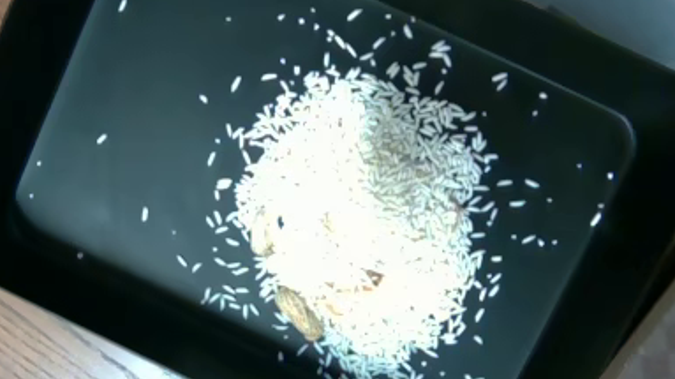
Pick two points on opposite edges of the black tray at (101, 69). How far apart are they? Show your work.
Physical span ≈ 27.5 cm
Opposite edges: (2, 27), (629, 317)
Span in the image = sqrt((629 - 2)^2 + (317 - 27)^2) = 691 px
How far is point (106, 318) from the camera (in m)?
0.245
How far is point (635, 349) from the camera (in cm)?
25.6
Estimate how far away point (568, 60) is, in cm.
23.4
